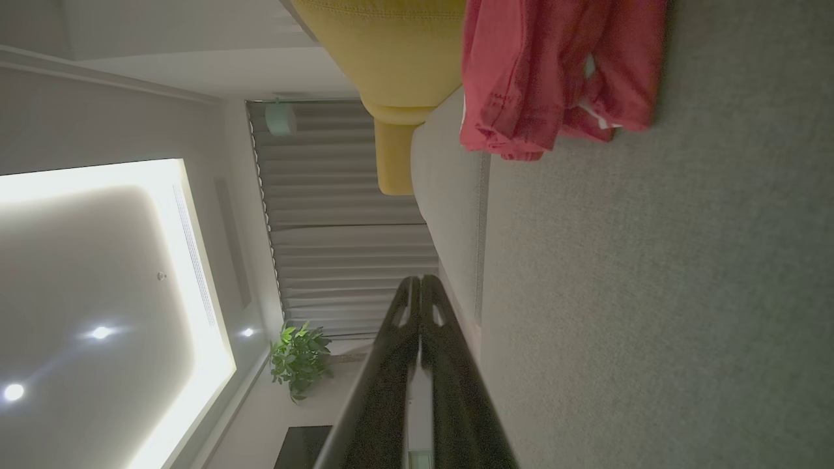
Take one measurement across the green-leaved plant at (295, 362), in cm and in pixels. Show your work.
Actual size ~ 61.0 cm
Opposite edges: (270, 364), (327, 361)
Apparent size = sqrt((327 - 270)**2 + (364 - 361)**2) = 57 px
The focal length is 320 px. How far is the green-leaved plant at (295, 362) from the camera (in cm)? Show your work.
Distance from the camera = focal length * actual size / apparent size = 320 * 61.0 / 57 = 342.5 cm
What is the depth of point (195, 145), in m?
2.919
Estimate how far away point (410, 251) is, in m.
4.148
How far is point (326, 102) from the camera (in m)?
3.513
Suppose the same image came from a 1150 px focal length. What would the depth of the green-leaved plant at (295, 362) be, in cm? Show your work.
Distance from the camera = focal length * actual size / apparent size = 1150 * 61.0 / 57 = 1230.7 cm
